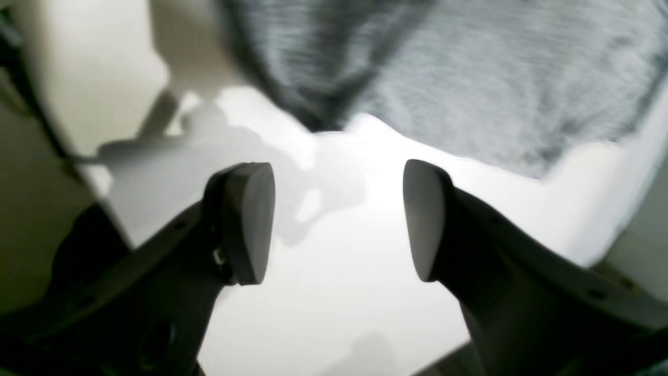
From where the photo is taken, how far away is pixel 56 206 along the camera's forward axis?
0.386ft

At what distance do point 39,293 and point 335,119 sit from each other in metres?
0.16

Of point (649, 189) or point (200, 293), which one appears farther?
point (649, 189)

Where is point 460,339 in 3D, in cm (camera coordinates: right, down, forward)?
(22.7, 27.3, 51.6)

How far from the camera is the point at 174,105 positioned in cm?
11.7

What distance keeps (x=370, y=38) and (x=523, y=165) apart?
0.769 feet

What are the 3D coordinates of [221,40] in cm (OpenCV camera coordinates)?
(-4.5, -5.9, 11.3)

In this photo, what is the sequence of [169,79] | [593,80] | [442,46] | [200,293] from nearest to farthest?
1. [200,293]
2. [169,79]
3. [442,46]
4. [593,80]

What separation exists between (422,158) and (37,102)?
20.0 centimetres

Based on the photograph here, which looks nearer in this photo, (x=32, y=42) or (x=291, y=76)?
(x=32, y=42)

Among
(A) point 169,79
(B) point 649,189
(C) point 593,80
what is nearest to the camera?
(A) point 169,79

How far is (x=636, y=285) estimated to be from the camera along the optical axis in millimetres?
623

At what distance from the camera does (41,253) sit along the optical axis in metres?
0.12

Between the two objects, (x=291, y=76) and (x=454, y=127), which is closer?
(x=291, y=76)

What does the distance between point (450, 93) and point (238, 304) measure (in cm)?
20.7

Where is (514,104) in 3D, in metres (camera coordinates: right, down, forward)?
(0.143, -0.066, 0.226)

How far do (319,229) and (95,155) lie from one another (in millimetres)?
130

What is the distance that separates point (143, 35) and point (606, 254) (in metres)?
0.92

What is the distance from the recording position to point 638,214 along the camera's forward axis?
0.58 m

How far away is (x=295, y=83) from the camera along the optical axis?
0.13 metres

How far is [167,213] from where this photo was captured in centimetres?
14.2

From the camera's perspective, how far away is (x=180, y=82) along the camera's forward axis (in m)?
0.11

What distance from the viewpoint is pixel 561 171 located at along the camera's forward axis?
0.34 meters
